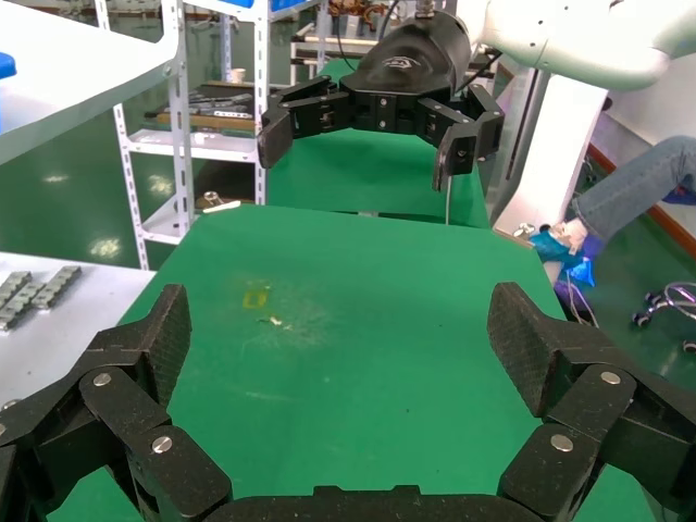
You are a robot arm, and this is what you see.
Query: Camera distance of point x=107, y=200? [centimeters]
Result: It's roughly 253.5 centimeters from the lens.
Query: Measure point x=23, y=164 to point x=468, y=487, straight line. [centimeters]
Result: Around 327.5 centimeters, point to point.
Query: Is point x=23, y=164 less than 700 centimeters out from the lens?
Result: Yes.
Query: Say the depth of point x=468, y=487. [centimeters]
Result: 47.5 centimeters or so.
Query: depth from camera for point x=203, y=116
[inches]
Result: That's 60.1 inches.
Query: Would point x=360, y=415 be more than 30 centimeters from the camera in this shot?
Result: Yes.
